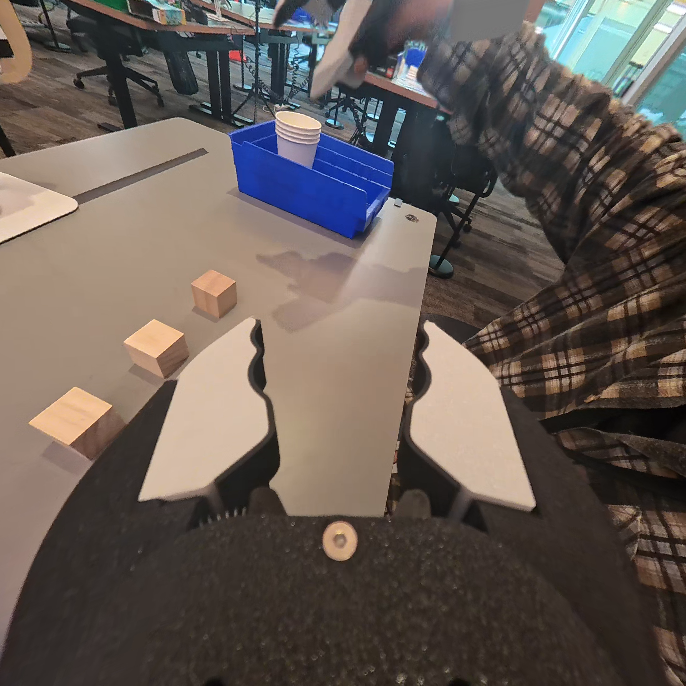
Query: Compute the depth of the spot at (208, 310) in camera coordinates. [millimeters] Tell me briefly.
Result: From the lens, the spot at (208, 310) is about 382 millimeters away.
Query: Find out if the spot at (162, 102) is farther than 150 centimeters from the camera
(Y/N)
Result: Y
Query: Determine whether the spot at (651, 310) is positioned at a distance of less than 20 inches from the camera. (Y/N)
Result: Y
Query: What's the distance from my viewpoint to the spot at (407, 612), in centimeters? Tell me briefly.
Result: The spot at (407, 612) sits 4.2 centimeters from the camera.
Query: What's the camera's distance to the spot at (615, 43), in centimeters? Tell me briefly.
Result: The distance between the lens and the spot at (615, 43) is 344.6 centimeters.
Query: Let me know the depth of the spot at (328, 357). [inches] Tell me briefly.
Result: The spot at (328, 357) is at a depth of 15.1 inches.
